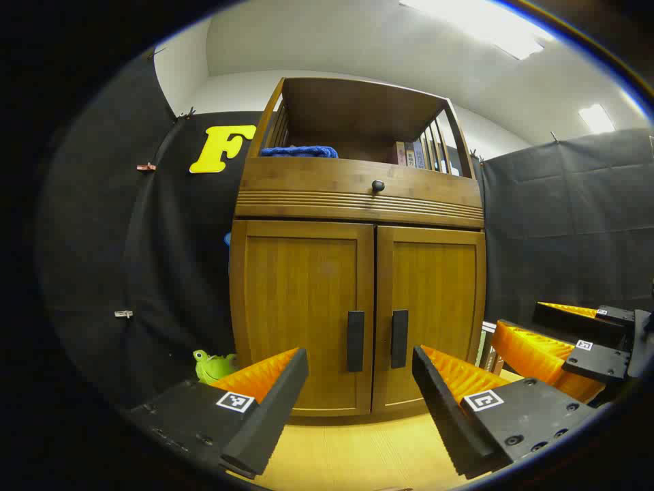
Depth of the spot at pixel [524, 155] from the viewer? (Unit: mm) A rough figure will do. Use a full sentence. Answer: From the viewpoint of this photo, the spot at pixel [524, 155] is 778 millimeters away.
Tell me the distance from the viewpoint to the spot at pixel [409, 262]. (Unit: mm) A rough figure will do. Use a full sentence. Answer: As far as I can tell, the spot at pixel [409, 262] is 407 millimeters from the camera.
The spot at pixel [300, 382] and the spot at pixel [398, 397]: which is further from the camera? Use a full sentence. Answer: Of the spot at pixel [300, 382] and the spot at pixel [398, 397], the camera is farther from the spot at pixel [398, 397].
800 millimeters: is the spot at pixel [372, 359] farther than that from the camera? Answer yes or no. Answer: no
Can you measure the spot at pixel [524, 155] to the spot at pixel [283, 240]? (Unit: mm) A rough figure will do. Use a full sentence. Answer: The direct distance between the spot at pixel [524, 155] and the spot at pixel [283, 240] works out to 1411 millimeters.
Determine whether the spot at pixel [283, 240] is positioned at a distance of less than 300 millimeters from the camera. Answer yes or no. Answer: no
